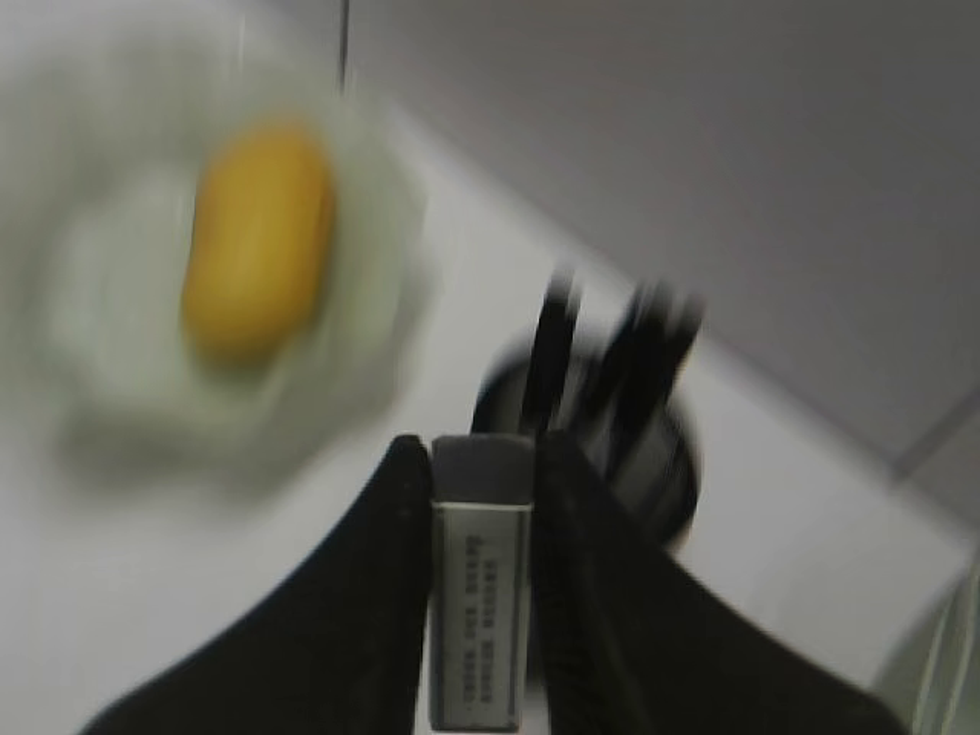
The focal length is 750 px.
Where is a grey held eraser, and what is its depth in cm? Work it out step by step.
Location: (480, 614)
Opposite edges: (433, 583), (528, 585)
Span in the image = √((528 - 433)² + (585 - 583)²) = 95 px
True span ≈ 1.3 cm
Distance = focal length × true span / span in the image = 750 × 1.3 / 95 = 10.3 cm
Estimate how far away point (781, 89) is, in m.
0.32
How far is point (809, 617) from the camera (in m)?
0.34
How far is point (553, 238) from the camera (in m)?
0.44
